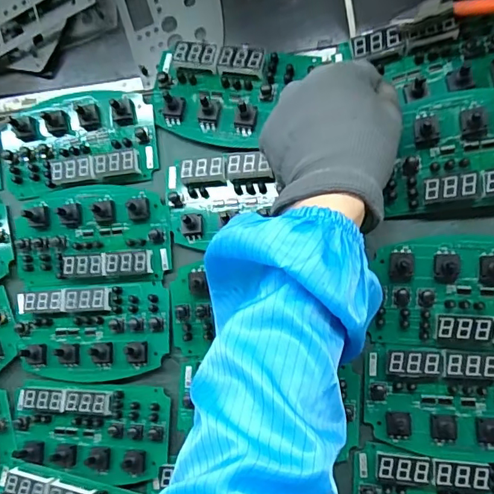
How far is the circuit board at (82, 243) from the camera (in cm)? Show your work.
Edge pixels: (14, 242), (170, 232)
Real size ~ 13.6 cm
Size in the image = sqrt((170 - 14)**2 + (242 - 232)**2) = 156 px
Focal length ~ 470 px
Distance from the camera = focal length * real size / size in the image = 470 * 13.6 / 156 = 41.0 cm
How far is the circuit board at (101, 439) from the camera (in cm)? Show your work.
Edge pixels: (14, 430), (169, 437)
Real size ~ 13.2 cm
Size in the image = sqrt((169 - 14)**2 + (437 - 430)**2) = 155 px
Distance from the camera = focal length * real size / size in the image = 470 * 13.2 / 155 = 40.0 cm
